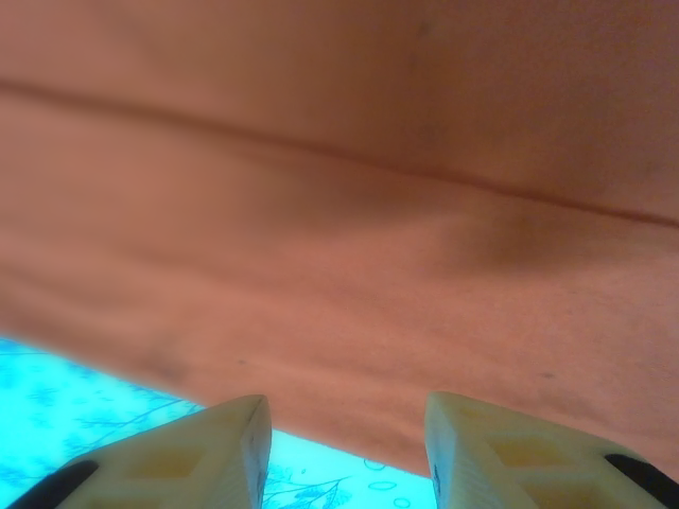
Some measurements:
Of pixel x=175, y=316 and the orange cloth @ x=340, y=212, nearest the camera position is the orange cloth @ x=340, y=212.
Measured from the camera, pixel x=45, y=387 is 183 millimeters away.
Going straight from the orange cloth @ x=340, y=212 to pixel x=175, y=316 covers 75 millimeters.
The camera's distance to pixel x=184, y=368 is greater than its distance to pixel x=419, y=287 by 33 millimeters.
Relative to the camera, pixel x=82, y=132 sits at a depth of 130 millimeters.
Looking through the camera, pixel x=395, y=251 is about 124 millimeters away.
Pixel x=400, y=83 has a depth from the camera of 106 millimeters.
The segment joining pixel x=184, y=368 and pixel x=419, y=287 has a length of 97 millimeters.
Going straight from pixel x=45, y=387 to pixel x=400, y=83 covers 197 millimeters.
